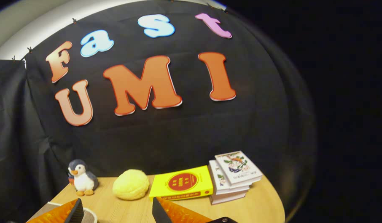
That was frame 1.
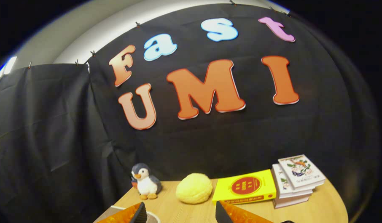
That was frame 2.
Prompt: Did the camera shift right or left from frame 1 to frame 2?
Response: left

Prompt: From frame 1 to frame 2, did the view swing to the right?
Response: no

